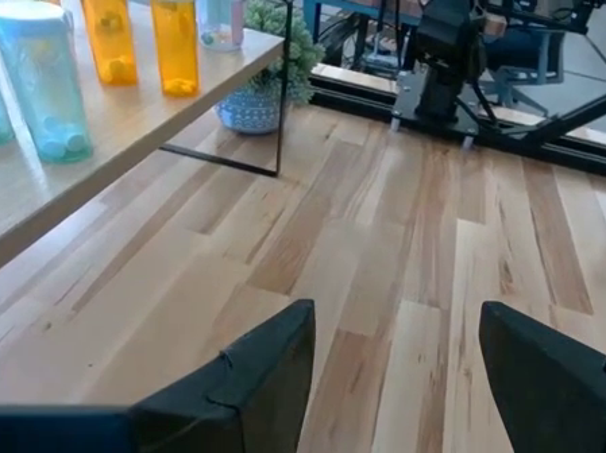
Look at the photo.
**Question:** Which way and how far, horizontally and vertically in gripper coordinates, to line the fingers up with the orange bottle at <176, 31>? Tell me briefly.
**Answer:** Go 12.1 centimeters left and 8.7 centimeters up.

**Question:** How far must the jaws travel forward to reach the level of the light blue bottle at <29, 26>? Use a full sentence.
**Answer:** The forward offset of the light blue bottle at <29, 26> from the gripper's fingertips along the approach axis is 8.9 centimeters.

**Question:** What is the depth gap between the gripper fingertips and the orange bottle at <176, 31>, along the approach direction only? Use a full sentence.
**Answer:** Along the gripper's pointing direction, the orange bottle at <176, 31> lies ahead of the fingertips by 18.1 centimeters.

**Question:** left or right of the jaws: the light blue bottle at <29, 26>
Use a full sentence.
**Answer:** Compared with the jaws, the light blue bottle at <29, 26> is off to the left.

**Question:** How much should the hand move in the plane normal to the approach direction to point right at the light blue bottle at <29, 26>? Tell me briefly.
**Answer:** The gripper should go 14.0 centimeters left and 7.8 centimeters up.

